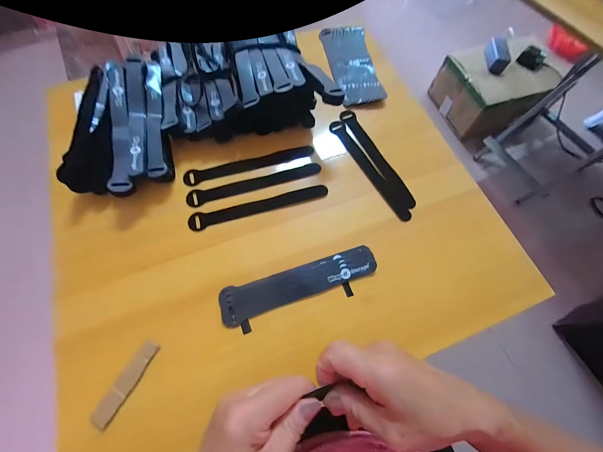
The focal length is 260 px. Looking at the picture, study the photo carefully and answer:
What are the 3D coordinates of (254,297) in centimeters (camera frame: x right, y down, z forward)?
(-5.8, 9.0, 32.6)

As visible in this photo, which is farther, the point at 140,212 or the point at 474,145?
the point at 474,145

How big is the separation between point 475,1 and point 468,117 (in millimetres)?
1010

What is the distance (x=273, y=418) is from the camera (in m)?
0.188

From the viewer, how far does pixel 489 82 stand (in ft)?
3.209

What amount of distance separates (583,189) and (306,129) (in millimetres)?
1263

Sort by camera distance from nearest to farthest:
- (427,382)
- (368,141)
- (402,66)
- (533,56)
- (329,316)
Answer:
(427,382)
(329,316)
(368,141)
(533,56)
(402,66)

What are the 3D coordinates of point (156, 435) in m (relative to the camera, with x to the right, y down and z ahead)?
(-0.211, 0.305, 0.379)

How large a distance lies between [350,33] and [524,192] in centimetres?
90.5

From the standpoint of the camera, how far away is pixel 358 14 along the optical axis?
5.796 ft

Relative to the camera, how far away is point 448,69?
3.367 ft

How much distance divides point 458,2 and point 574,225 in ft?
4.601

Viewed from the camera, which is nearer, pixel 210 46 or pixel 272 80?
pixel 272 80

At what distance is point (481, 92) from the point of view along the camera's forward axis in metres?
0.990

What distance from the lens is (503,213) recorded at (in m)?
1.083

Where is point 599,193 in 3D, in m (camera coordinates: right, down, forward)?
(1.121, -0.121, 0.978)

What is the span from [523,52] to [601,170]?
58.8 cm

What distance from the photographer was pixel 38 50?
1.245 metres

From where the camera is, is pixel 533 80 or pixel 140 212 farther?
pixel 533 80

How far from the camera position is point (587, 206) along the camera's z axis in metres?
1.011

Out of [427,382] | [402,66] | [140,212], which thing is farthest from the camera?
[402,66]

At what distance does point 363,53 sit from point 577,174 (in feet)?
3.550

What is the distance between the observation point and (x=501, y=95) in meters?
0.971
